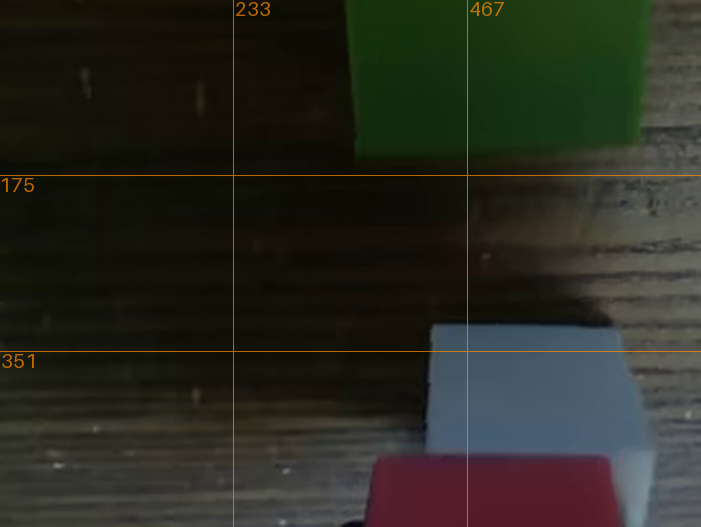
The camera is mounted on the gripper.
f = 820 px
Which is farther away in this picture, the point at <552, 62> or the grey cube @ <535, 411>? The grey cube @ <535, 411>
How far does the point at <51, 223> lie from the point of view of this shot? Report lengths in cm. 11.2 centimeters
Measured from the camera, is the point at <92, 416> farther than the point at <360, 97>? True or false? True
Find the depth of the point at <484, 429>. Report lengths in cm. 9.6 centimeters
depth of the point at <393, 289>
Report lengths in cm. 11.2 centimeters
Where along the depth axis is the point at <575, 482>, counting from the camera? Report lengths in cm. 8.3 centimeters
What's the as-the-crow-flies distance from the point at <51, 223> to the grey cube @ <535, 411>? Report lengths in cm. 6.6 centimeters
